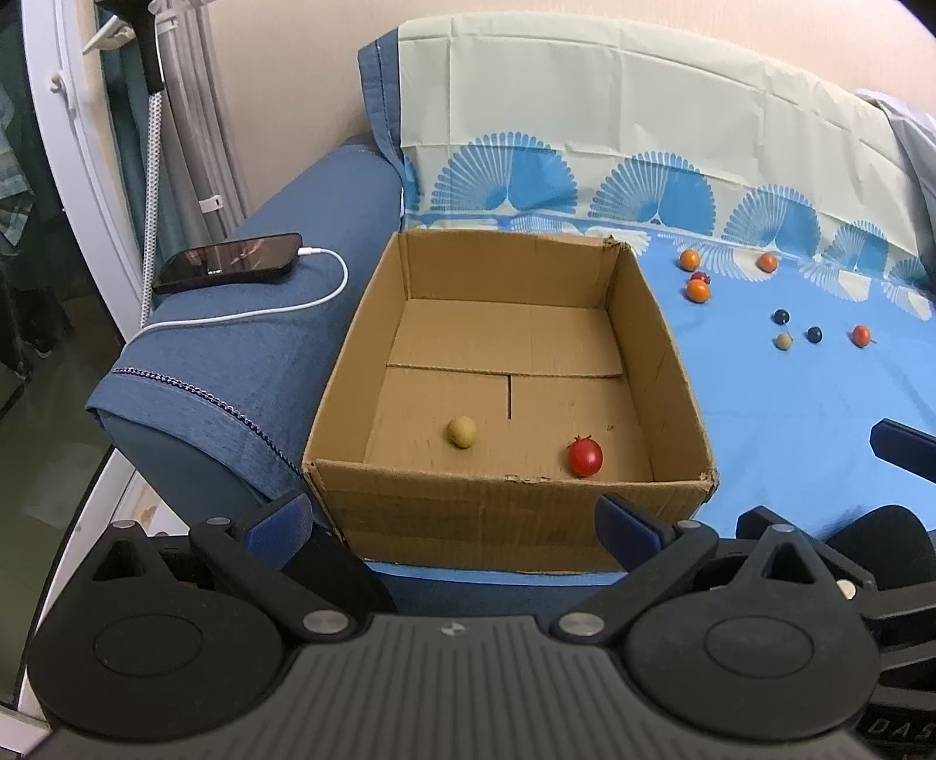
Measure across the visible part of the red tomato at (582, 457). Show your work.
Real span: about 3.4 cm
Endpoints: (565, 457), (604, 457)
Span in the image = 604 - 565 = 39 px
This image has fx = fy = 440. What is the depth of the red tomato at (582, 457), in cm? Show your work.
Depth = focal length * real span / span in the image = 440 * 3.4 / 39 = 38.4 cm
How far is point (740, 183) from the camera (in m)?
0.662
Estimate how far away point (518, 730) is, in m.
0.039
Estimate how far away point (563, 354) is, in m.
0.486
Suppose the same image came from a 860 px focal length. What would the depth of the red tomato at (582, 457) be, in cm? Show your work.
Depth = focal length * real span / span in the image = 860 * 3.4 / 39 = 75.0 cm
